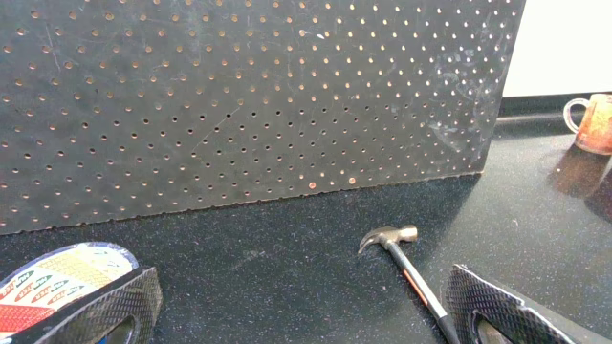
Question: Measured only along the gripper's pointing direction, how far away from the fingertips is the pegboard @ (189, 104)?
Answer: 21.8cm.

Question: How far do the arm's fingertips sit from the hammer?
Answer: 22.8cm.

Question: What's the left-right separation from the fingertips to the pegboard?
Answer: Left: 11.3cm.

